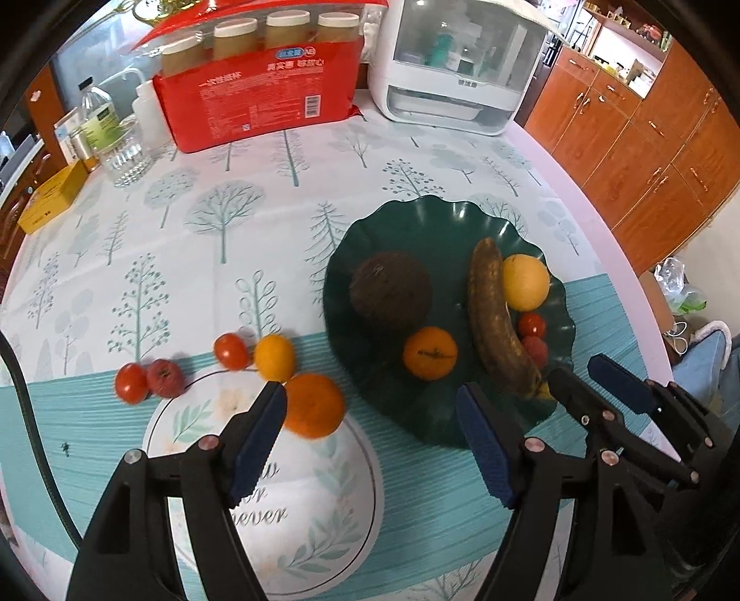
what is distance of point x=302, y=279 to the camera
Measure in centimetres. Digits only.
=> 24.8
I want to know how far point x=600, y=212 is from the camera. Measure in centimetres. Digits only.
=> 124.9
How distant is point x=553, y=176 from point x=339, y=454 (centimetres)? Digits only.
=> 55.0
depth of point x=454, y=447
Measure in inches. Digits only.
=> 6.9
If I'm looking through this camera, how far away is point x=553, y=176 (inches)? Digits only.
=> 15.7
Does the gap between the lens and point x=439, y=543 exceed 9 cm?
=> Yes.
